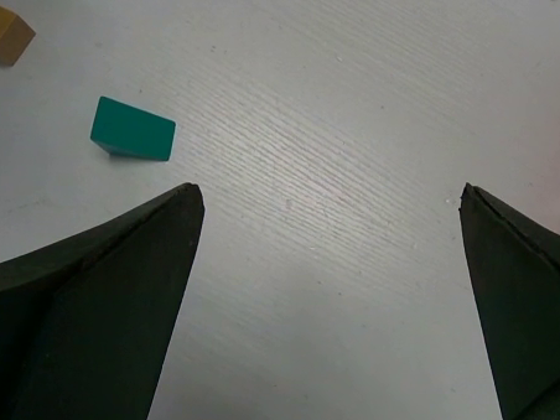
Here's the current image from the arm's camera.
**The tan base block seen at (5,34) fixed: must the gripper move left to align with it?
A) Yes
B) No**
A) Yes

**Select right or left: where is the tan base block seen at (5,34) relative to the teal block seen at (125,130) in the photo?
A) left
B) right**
A) left

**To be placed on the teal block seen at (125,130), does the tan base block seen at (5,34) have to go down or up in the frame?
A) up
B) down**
B) down

